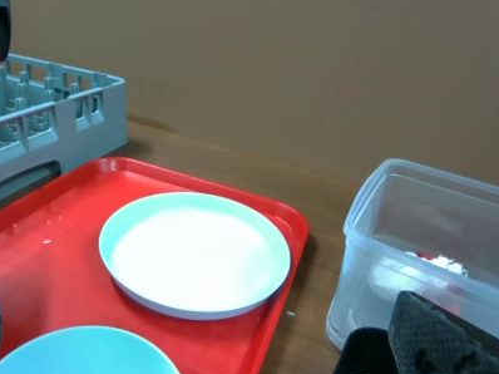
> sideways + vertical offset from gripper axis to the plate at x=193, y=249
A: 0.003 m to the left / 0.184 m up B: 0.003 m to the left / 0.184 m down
B: 0.003 m to the left / 0.184 m down
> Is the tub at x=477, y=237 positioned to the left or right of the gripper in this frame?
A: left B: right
B: right
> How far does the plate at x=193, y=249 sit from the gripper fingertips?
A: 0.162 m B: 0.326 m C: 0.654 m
B: 0.326 m
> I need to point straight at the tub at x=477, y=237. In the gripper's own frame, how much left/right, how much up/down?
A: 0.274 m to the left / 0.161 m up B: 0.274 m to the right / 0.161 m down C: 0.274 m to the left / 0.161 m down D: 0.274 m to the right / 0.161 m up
B: 0.274 m to the right / 0.161 m down
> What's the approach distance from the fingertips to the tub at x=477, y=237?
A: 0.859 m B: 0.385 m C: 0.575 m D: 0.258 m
D: 0.258 m
